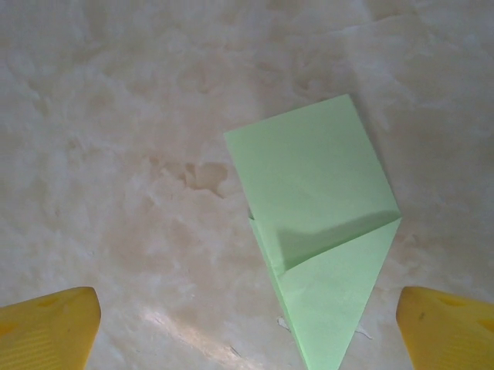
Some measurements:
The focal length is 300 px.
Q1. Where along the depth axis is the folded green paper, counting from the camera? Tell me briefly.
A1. Estimated at 21.6 cm.

